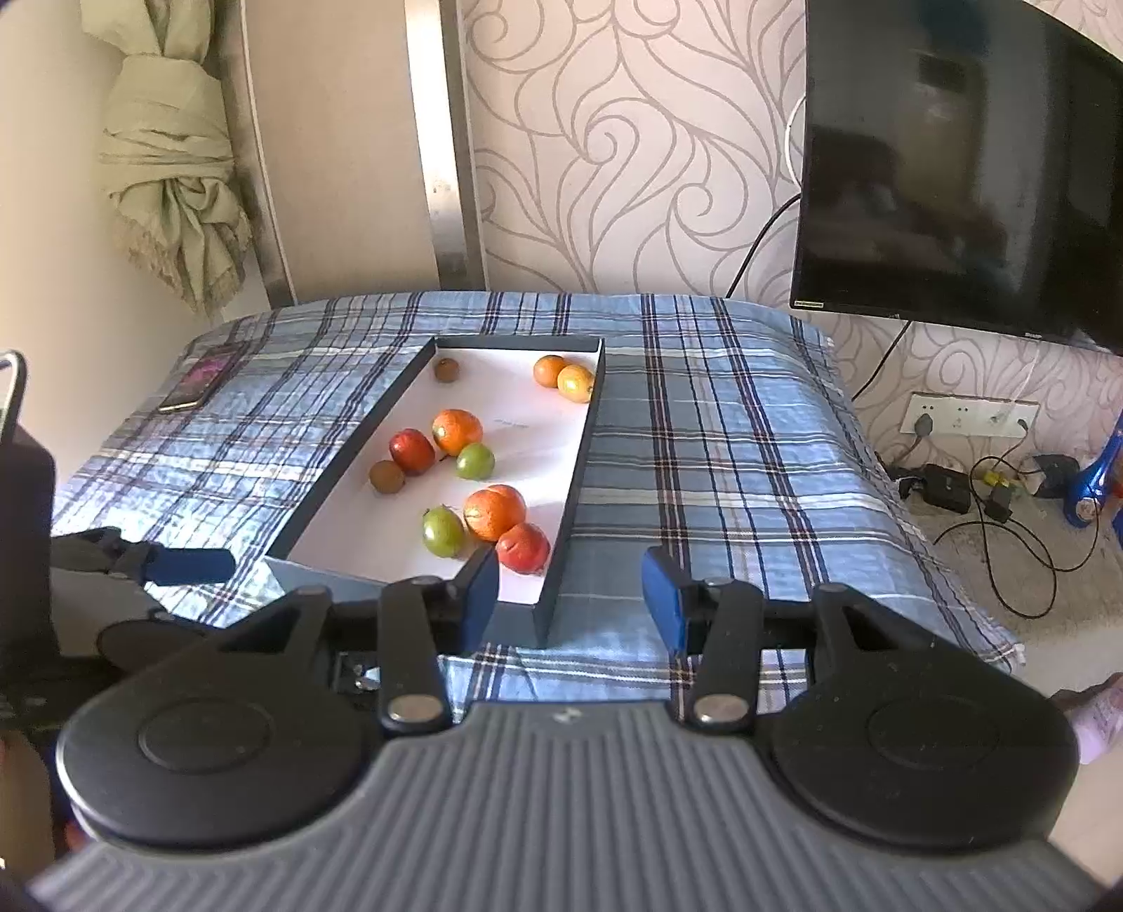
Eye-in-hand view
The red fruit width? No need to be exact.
Roughly 3 cm

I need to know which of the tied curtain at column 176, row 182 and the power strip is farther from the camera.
The power strip

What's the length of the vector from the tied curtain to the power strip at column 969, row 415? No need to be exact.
Roughly 143 cm

